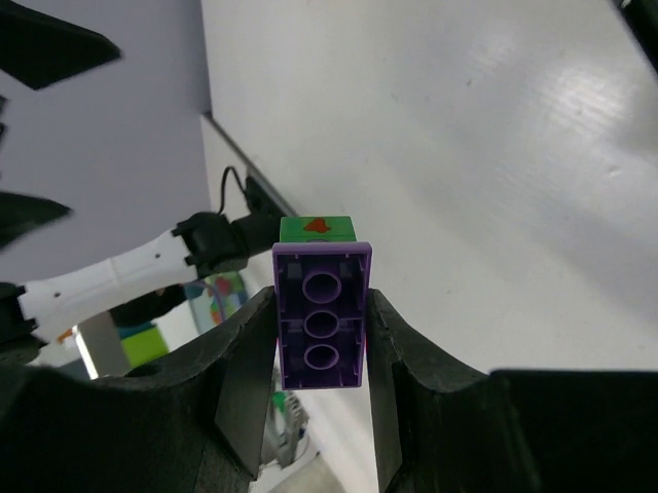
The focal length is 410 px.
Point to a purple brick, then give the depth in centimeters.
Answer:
(320, 329), 14.3 centimeters

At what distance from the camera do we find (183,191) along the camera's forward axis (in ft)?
2.82

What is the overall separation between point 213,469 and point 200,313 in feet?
3.62

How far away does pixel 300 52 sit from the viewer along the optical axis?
1.390 ft

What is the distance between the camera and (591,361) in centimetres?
26.5

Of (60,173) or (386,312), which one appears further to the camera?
(60,173)

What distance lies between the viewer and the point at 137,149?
740mm

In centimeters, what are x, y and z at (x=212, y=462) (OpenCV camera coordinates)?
(-2.3, 4.0, 7.3)

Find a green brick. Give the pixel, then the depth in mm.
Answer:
(317, 229), 148 mm

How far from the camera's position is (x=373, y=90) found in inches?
13.81

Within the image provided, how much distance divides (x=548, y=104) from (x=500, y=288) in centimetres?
14.0

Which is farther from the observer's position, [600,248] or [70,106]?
[70,106]

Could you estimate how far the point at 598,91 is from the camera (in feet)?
0.68

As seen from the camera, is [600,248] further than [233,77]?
No

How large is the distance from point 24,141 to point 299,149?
46.2cm

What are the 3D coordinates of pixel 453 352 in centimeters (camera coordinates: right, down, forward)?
(11.3, 10.5, 38.7)

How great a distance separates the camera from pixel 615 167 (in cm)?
21.3

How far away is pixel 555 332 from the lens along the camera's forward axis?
282 mm

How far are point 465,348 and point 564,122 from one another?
22.1cm
